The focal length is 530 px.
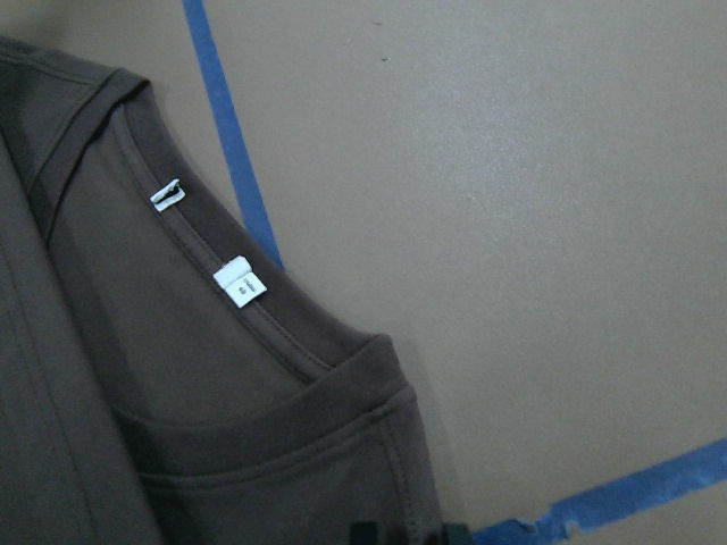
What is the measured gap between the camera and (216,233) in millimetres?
212

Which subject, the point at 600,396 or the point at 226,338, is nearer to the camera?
the point at 600,396

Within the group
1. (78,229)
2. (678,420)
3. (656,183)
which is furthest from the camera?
(78,229)

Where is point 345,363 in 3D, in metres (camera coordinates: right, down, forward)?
(-0.006, 0.032, 0.178)

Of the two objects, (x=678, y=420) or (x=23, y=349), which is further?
(x=23, y=349)

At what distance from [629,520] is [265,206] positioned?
164mm

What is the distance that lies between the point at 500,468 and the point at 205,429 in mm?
99

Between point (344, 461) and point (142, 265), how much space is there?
4.51 inches

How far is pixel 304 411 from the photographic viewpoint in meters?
0.17

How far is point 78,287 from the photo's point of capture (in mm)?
215

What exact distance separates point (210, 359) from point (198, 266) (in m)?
0.04

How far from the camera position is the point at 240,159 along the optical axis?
22.4cm

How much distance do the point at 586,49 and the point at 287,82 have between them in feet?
0.41

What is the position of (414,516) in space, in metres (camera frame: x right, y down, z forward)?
(0.015, 0.074, 0.159)

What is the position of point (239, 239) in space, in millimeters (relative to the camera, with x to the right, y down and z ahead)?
(-50, -13, 209)

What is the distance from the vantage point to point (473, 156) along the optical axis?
0.667 feet

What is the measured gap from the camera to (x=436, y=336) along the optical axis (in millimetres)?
180

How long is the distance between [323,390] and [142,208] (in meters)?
0.12

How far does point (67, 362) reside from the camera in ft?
0.64

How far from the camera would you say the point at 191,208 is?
0.22 metres

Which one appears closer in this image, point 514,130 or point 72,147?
point 514,130

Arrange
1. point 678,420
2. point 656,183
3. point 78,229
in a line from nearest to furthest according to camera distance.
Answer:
point 678,420 → point 656,183 → point 78,229

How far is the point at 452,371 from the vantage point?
175 millimetres
